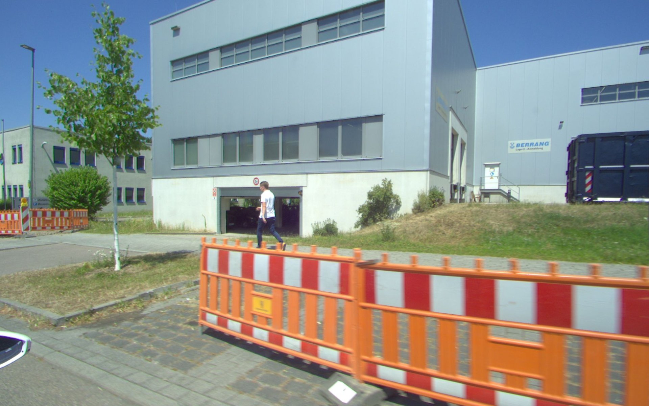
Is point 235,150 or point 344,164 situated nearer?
point 344,164

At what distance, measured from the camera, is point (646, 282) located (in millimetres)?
5301

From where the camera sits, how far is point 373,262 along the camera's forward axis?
7.40 m

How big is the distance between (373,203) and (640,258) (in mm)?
8827

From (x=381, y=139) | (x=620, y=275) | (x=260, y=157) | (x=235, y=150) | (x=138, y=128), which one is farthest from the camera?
(x=235, y=150)

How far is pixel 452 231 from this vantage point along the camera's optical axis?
1063cm

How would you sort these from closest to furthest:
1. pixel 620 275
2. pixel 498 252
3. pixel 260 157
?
pixel 620 275 → pixel 498 252 → pixel 260 157

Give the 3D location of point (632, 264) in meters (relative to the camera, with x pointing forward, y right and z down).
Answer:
(6.54, 6.07, 1.03)

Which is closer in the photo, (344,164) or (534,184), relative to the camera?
(344,164)

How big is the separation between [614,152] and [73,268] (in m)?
16.2

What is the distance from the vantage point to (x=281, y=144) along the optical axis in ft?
56.6

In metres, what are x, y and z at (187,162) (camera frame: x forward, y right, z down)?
(20.90, -8.63, -2.80)

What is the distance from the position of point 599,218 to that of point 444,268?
658cm

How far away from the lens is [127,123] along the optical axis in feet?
23.0

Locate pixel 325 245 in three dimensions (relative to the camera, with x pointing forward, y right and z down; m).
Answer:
(10.09, 0.02, 1.06)

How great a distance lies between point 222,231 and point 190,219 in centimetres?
252

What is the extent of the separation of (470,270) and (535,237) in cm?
438

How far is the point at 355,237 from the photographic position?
11803 mm

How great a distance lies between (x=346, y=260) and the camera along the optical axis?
7.75 meters

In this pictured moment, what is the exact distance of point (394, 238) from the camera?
983cm

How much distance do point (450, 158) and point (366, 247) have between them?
10.6 m

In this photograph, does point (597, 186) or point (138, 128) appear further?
point (597, 186)

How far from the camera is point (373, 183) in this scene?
14.7 meters
